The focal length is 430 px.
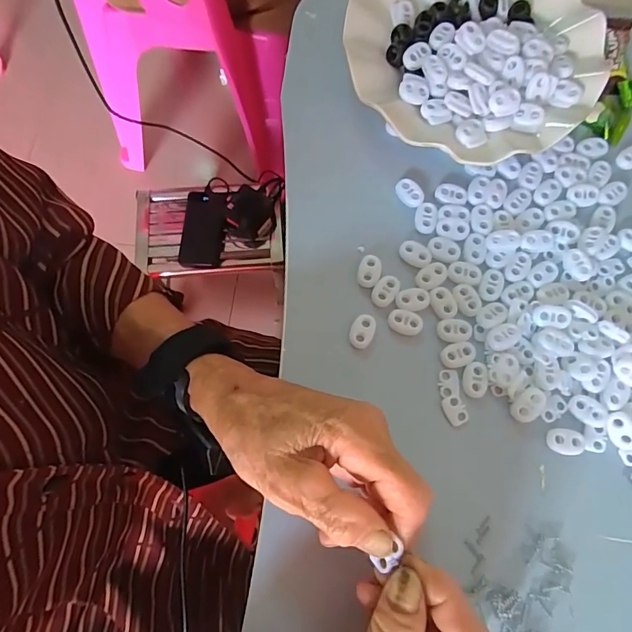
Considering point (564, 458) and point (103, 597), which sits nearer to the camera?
point (564, 458)

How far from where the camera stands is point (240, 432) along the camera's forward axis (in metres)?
0.204

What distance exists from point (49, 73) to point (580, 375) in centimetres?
234.1

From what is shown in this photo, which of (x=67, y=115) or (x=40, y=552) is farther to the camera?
(x=67, y=115)

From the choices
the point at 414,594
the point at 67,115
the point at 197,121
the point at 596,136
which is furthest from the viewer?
the point at 67,115

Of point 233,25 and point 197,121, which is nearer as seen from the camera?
point 233,25

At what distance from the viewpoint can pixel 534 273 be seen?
0.911ft

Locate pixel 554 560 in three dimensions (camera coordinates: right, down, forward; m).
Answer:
(0.134, 0.138, 0.232)

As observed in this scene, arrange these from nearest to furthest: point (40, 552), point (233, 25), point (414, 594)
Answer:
point (414, 594) → point (40, 552) → point (233, 25)

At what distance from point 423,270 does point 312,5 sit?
0.230 meters

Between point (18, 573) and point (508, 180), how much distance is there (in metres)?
0.383

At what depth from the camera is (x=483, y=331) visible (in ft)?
0.886

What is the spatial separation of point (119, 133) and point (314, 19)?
98.7 centimetres

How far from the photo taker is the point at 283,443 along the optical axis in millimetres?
194

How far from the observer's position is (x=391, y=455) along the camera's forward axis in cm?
19.2

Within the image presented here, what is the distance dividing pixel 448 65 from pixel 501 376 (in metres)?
0.216

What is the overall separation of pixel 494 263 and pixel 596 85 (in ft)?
0.471

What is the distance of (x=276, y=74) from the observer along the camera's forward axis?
950 millimetres

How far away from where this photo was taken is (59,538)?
10.39 inches

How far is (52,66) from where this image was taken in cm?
186.7

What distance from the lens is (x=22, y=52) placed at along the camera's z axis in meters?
1.829

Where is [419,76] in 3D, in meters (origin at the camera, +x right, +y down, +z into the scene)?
(0.071, -0.164, 0.300)

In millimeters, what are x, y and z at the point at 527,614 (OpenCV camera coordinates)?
(115, 162, 224)
